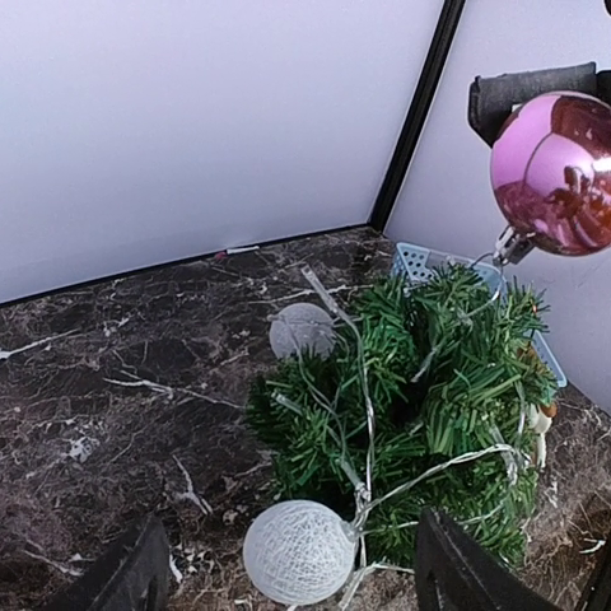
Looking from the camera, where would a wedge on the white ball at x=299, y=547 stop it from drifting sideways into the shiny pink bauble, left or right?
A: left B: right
B
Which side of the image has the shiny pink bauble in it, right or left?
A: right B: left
A
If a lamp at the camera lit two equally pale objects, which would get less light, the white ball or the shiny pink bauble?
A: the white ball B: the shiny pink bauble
A
